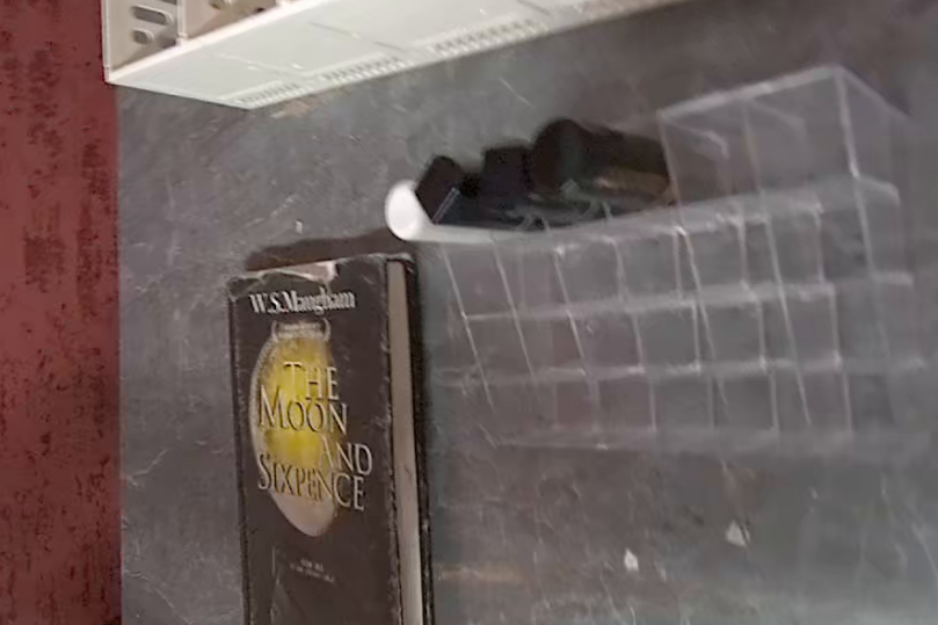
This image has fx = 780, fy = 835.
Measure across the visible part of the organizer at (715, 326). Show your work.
Actual size: about 19.6 cm
Opposite edges: (445, 318), (905, 256)
Size in the image = sqrt((905 - 445)^2 + (318 - 256)^2) = 464 px
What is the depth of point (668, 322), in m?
0.301
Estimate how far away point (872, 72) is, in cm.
25.1
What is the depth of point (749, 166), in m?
0.278
